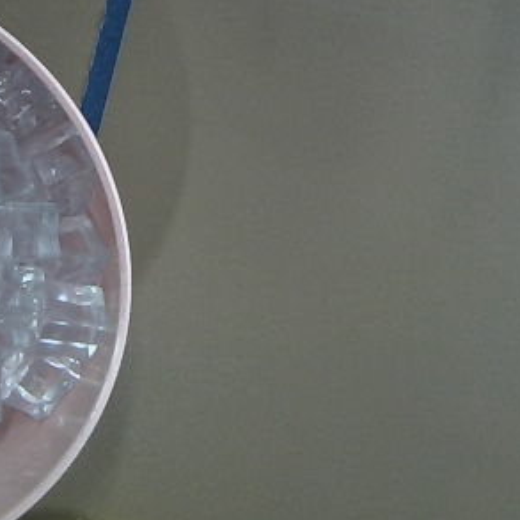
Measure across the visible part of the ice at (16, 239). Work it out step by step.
Physical size ≈ 2.1 cm
Edges: (16, 203), (16, 261)
Apparent size = 261 - 203 = 58 px
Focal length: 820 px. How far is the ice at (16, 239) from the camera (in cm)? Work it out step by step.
Depth = focal length × physical size / apparent size = 820 × 2.1 / 58 = 29.7 cm
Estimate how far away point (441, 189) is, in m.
0.361
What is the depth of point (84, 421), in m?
0.271
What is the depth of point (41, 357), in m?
0.300
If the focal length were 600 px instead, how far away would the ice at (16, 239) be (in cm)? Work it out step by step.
Depth = focal length × physical size / apparent size = 600 × 2.1 / 58 = 21.7 cm
